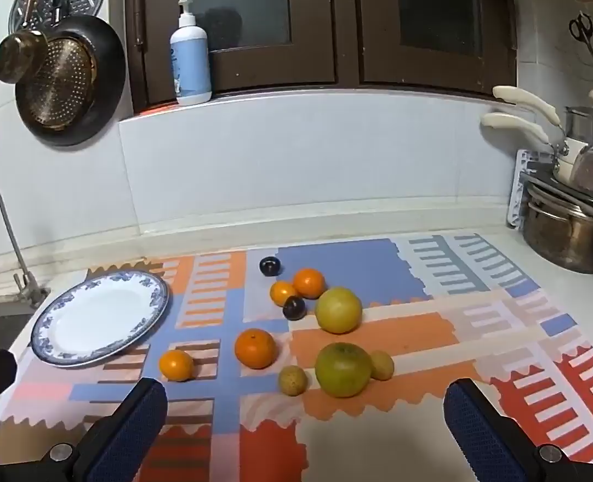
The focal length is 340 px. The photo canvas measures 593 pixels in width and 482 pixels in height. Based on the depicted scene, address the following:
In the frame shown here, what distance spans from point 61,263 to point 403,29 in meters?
0.776

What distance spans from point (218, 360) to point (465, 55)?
677 mm

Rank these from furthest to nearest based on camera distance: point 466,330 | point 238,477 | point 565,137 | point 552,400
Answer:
point 565,137, point 466,330, point 552,400, point 238,477

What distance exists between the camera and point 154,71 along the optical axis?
0.506 m

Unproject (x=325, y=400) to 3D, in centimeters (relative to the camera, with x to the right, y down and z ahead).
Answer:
(2.5, 14.1, 27.5)

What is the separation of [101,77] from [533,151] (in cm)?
75.1

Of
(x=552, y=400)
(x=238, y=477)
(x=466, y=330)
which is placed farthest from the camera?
(x=466, y=330)

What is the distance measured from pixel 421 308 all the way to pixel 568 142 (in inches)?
15.94

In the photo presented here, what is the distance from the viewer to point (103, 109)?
1.447 ft

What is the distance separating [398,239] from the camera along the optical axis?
0.557 m

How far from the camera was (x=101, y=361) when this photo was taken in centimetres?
32.8

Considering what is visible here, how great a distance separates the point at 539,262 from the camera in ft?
1.535

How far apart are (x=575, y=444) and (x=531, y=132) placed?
49.5cm

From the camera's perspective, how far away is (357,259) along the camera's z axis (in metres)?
0.506

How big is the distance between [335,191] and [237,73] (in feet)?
0.882

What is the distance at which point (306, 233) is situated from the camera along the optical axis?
574 mm

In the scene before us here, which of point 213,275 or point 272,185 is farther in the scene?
point 272,185

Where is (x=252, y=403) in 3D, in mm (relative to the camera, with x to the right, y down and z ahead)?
(-41, 145, 277)

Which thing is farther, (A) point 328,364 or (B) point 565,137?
(B) point 565,137

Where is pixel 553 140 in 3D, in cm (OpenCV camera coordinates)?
(47.0, -20.3, 47.3)

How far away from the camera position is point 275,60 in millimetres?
526

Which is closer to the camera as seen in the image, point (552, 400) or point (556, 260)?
point (552, 400)

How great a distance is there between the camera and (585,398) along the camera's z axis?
21.9 centimetres
